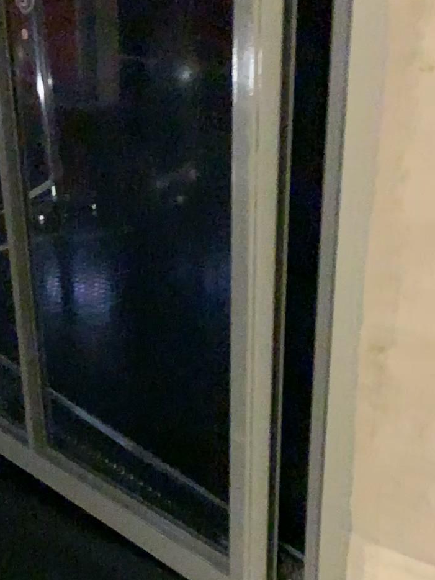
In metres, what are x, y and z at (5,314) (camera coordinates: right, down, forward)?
(-0.51, 0.06, 2.38)

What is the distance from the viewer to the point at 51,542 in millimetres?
2111

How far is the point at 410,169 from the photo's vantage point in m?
1.48

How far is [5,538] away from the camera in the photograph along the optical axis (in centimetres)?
213

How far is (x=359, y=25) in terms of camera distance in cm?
139

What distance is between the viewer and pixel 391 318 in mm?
1585

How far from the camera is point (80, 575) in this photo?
2.00 m

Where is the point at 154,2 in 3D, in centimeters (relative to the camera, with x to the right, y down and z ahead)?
(-11, -51, 180)

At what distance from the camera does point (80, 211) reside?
193 centimetres

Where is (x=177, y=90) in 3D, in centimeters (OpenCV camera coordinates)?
(-7, -35, 178)

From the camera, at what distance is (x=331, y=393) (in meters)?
1.67

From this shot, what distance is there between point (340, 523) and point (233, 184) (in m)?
0.65

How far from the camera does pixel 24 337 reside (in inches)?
87.0
